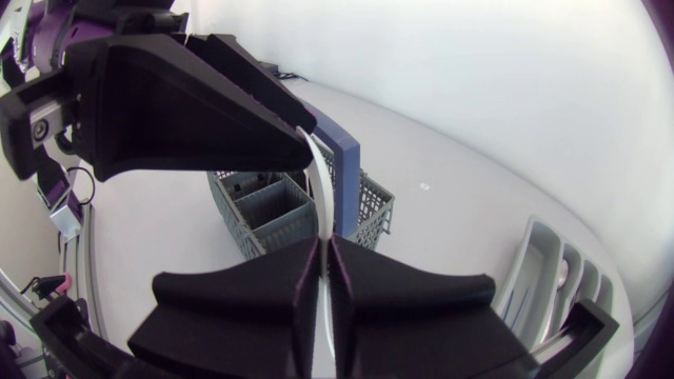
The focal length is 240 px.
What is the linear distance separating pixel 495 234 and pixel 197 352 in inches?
18.28

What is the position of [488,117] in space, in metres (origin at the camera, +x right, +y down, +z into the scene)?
(0.429, -0.160, 0.521)

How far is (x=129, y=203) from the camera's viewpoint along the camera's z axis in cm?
37.8

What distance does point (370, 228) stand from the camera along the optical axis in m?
0.247

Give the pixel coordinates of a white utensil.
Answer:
[320, 179]

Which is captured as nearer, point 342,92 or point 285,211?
point 285,211

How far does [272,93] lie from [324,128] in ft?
0.196

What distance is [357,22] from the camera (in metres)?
0.684

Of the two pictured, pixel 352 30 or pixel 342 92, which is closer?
pixel 352 30

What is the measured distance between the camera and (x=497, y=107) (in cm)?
48.9

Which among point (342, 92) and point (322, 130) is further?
point (342, 92)

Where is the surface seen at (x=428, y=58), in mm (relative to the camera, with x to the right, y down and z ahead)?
(286, -338, 578)

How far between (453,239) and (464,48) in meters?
0.483

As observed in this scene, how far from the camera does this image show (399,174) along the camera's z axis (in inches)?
18.87

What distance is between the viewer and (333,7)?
0.717 meters

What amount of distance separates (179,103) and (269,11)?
124.7 centimetres

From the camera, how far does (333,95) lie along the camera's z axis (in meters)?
0.827

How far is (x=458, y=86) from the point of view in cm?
55.1
